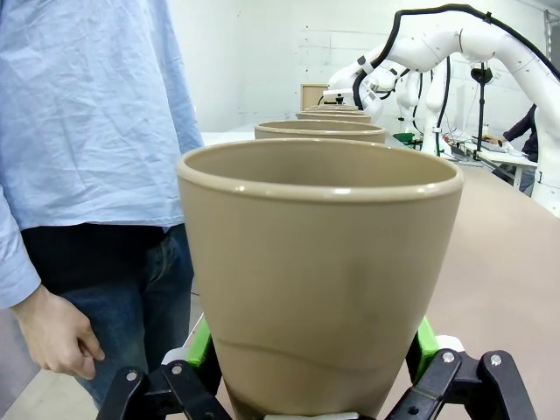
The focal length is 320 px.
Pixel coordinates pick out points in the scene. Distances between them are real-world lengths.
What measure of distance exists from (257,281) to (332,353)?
0.087 feet

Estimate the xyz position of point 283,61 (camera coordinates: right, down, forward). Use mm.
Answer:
(30, -1742, 3322)

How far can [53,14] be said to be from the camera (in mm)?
220

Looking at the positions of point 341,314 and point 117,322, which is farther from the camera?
point 117,322

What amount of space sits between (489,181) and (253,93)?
10.472 feet

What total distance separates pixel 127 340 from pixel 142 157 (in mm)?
263

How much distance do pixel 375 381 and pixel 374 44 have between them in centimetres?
375.5

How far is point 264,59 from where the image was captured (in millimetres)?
3332

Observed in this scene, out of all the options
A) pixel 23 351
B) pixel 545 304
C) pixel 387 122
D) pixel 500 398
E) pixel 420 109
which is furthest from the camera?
pixel 387 122

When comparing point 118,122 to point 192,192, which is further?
point 118,122

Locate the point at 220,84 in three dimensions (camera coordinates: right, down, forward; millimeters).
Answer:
(-549, -1206, 2730)

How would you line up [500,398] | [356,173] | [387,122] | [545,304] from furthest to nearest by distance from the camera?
[387,122] > [545,304] > [356,173] > [500,398]

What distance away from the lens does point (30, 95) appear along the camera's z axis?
0.771 ft

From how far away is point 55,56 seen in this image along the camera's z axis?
0.239m

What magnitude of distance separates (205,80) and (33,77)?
2.356m

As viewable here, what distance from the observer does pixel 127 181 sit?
12.30 inches

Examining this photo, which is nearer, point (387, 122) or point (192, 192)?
point (192, 192)

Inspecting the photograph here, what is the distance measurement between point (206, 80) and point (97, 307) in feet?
7.879

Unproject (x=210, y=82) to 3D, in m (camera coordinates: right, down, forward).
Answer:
(-0.593, -1.123, 2.491)

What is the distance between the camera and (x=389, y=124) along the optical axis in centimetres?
301.2

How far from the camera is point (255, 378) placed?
81 millimetres

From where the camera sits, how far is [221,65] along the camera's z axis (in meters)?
2.703

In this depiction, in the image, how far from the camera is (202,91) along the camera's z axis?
2347 millimetres
